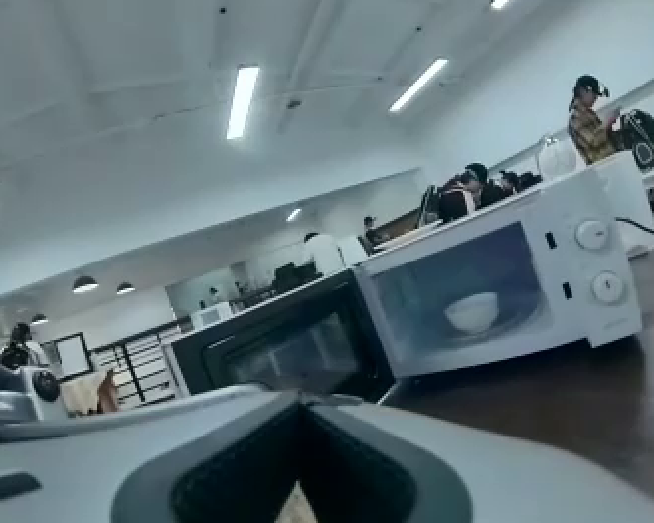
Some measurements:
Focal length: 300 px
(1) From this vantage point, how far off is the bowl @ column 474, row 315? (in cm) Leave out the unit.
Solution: 50
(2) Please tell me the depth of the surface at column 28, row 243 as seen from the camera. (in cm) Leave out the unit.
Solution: 295
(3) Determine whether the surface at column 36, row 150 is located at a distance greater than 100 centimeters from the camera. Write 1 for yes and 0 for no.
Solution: 1
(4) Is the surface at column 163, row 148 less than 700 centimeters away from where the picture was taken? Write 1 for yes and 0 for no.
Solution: 1
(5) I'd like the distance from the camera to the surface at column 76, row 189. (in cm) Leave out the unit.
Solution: 323
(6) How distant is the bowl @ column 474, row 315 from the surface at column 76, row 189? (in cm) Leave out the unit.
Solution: 468
